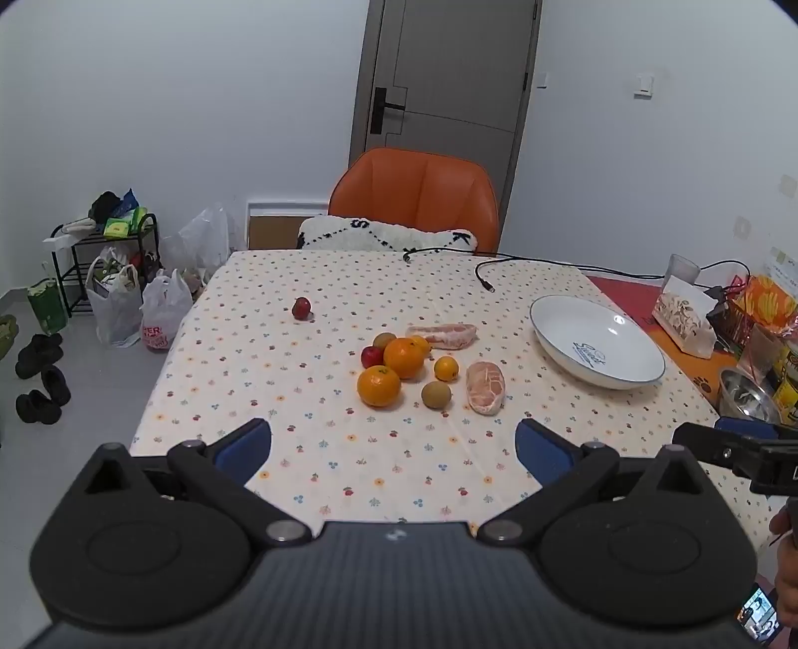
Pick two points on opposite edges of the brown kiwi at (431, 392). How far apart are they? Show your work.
Real size ≈ 2.9 cm
Opposite edges: (422, 388), (449, 402)
Apparent size = √((449 − 422)² + (402 − 388)²) = 30 px
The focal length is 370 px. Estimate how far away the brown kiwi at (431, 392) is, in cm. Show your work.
Depth = focal length × real size ÷ apparent size = 370 × 2.9 ÷ 30 = 35.8 cm
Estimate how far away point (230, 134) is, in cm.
144.5
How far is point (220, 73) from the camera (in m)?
1.259
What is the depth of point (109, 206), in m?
1.323
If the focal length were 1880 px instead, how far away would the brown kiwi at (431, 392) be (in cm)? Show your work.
Depth = focal length × real size ÷ apparent size = 1880 × 2.9 ÷ 30 = 181.7 cm
